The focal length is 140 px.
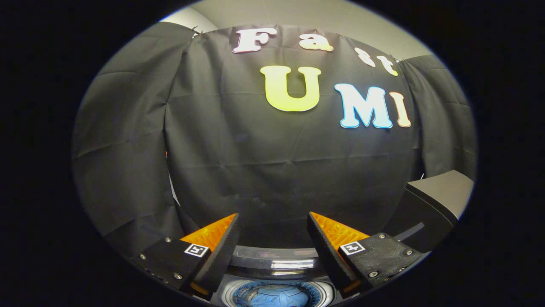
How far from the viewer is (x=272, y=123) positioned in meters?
0.64

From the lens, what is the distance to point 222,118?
579mm

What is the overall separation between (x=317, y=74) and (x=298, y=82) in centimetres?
13.4

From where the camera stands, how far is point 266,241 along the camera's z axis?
0.70 meters

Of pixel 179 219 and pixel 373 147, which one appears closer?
pixel 179 219

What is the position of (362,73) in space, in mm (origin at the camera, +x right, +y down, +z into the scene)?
(548, -630, 593)

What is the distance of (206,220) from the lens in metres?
0.60

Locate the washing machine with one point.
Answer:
(272, 264)

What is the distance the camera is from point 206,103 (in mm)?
543

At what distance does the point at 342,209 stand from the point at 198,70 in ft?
3.99

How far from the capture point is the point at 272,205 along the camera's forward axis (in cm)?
67.7

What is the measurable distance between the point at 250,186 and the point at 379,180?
0.75 metres

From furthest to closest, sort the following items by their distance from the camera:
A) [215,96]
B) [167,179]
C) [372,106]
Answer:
[372,106]
[215,96]
[167,179]

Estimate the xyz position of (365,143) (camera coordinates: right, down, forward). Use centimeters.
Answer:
(49.4, -9.7, 65.8)

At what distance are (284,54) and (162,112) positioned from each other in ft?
2.44

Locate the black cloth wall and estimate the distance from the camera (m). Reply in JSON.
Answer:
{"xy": [272, 162], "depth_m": 0.649}

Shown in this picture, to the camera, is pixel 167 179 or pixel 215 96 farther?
pixel 215 96

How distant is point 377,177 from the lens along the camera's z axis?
0.68 meters

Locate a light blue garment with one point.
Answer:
[276, 296]

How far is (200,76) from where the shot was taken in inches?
20.13
